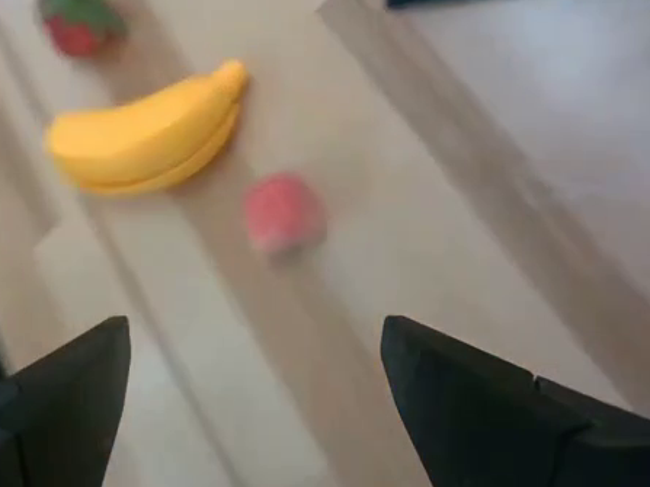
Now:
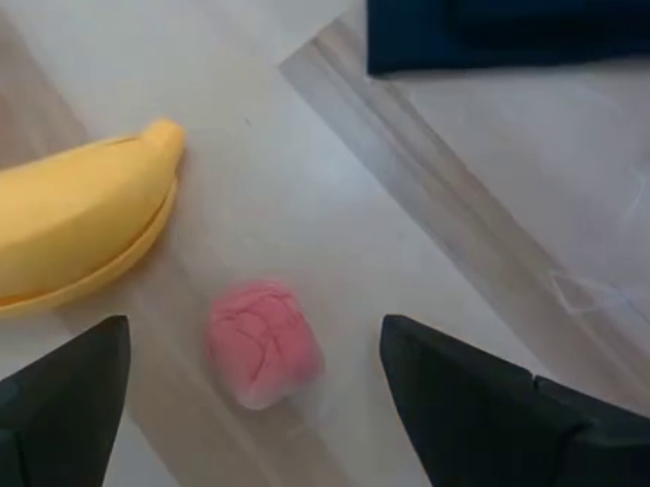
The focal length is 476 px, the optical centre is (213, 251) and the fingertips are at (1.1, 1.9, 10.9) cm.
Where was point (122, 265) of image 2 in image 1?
[197, 160]
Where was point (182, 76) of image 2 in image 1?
[249, 24]
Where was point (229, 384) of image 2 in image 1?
[252, 232]
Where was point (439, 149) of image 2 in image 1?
[437, 66]
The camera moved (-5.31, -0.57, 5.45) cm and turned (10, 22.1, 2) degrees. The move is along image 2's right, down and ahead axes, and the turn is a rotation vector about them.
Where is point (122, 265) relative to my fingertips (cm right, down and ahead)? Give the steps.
In image 1: (197, 160)
Lens distortion: small
Corrected for the turn = (197, 160) rotated by (-10, -22.1, -2) degrees = (1, 245)
Parallax in x = 1 - 122 = -121 px
Pixels from centre = 1 - 213 = -212 px
Depth = (focal length * move right - pixels from centre * move ahead) / parallax = (476 * (-5.31) - (-212) * 5.45) / (-121) = (-2527.56 - (-1155.4)) / (-121) = -1372.16 / (-121) = 11.3 cm
Right of the camera = (x - centre x) * depth / focal length = (122 - 213) * 11.3 / 476 = -2.2 cm
Down from the camera = (y - centre y) * depth / focal length = (265 - 251) * 11.3 / 476 = 0.3 cm
Offset = (right, down, depth) - fingertips = (-2.2, 0.3, 11.3) - (1.1, 1.9, 10.9) = (-3.3, -1.6, 0.4) cm
Between the fingers? maybe
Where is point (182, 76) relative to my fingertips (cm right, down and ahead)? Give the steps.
In image 1: (249, 24)
Lens distortion: small
Corrected for the turn = (249, 24) rotated by (-10, -22.1, -2) degrees = (57, 114)
Parallax in x = 57 - 182 = -125 px
Pixels from centre = 57 - 213 = -156 px
Depth = (focal length * move right - pixels from centre * move ahead) / parallax = (476 * (-5.31) - (-156) * 5.45) / (-125) = (-2527.56 - (-850.2)) / (-125) = -1677.36 / (-125) = 13.4 cm
Right of the camera = (x - centre x) * depth / focal length = (182 - 213) * 13.4 / 476 = -0.9 cm
Down from the camera = (y - centre y) * depth / focal length = (76 - 251) * 13.4 / 476 = -4.9 cm
Offset = (right, down, depth) - fingertips = (-0.9, -4.9, 13.4) - (1.1, 1.9, 10.9) = (-2.0, -6.8, 2.5) cm
Between the fingers? no
